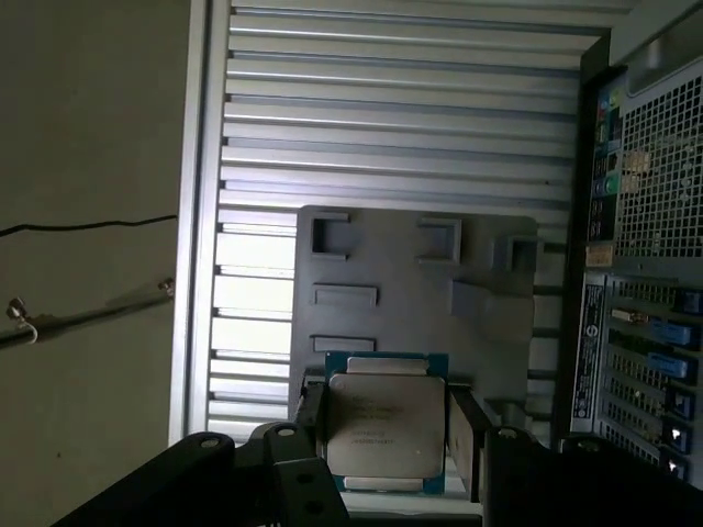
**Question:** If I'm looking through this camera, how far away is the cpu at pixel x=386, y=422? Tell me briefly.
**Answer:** The range from the camera to the cpu at pixel x=386, y=422 is 15.7 cm.

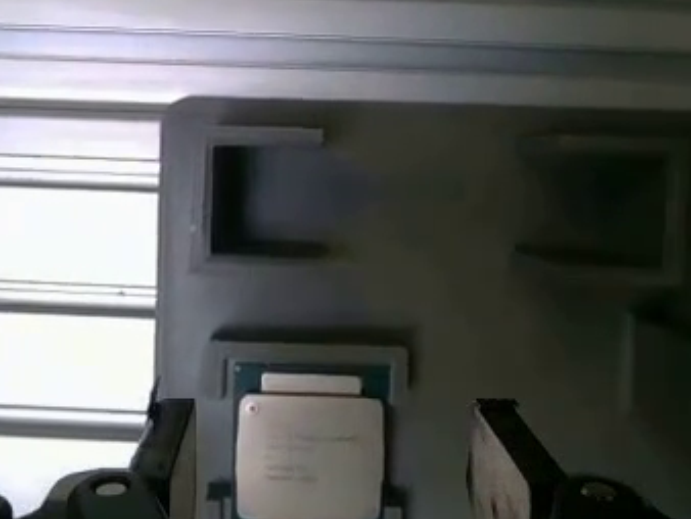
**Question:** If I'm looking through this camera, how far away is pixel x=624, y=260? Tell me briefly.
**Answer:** The range from the camera to pixel x=624, y=260 is 23.8 cm.

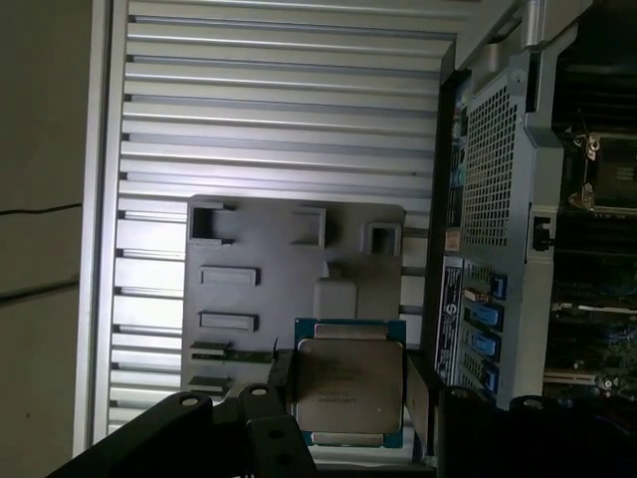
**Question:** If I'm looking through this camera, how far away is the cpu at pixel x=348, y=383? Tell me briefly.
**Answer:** The range from the camera to the cpu at pixel x=348, y=383 is 15.6 cm.

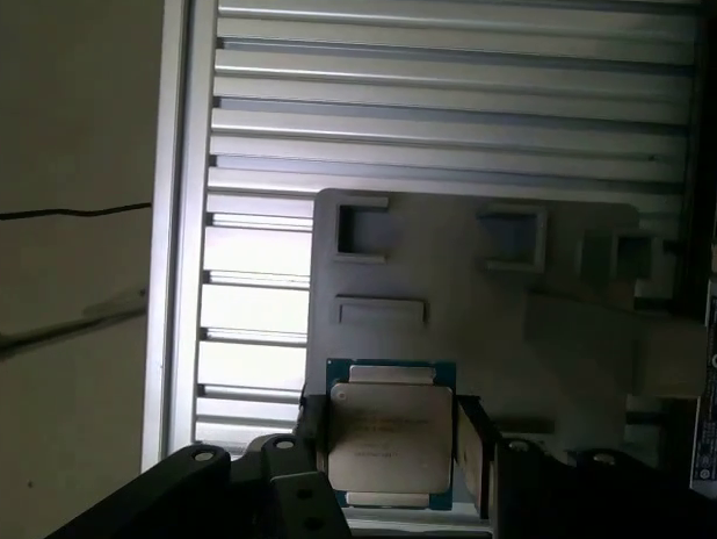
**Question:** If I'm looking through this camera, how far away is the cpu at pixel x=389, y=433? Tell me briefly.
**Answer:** The range from the camera to the cpu at pixel x=389, y=433 is 15.6 cm.

